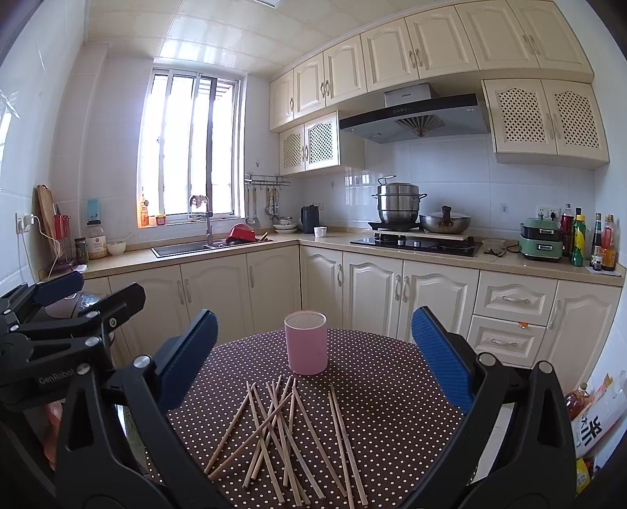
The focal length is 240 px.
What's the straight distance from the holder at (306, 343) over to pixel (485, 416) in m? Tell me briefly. Looks like 0.392 m.
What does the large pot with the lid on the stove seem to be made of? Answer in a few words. Shiny metal, likely stainless steel
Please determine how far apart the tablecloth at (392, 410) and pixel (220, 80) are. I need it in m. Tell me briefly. Roughly 2.512 m in a straight line.
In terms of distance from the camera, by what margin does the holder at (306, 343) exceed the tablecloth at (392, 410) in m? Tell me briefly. 0.100 m more distance.
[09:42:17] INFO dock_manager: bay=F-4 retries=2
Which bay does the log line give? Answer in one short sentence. The log line gives bay F-4.
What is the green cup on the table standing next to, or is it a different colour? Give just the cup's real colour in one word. Pink
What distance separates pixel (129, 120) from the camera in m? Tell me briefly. 1.203 m.
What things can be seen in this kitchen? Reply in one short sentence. There are cabinets, a window, a sink, a stove with pots, a range hood, bottles, and a table with a cup and sticks on it.
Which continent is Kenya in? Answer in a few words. It is in Africa
